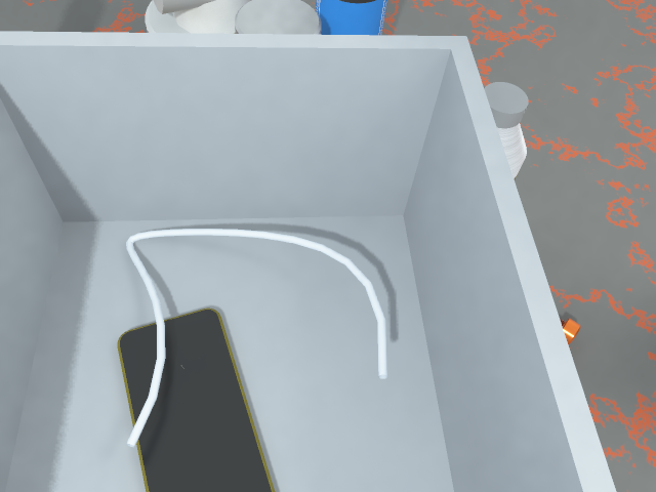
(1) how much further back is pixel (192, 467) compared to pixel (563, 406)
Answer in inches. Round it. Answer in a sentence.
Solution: Pixel (192, 467) sits 5 in further back.
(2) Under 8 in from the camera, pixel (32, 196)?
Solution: No.
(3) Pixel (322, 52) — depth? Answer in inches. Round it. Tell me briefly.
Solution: Depth: 14 in.
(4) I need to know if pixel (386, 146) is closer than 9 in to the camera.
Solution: No.
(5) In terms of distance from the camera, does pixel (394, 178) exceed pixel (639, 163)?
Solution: No.
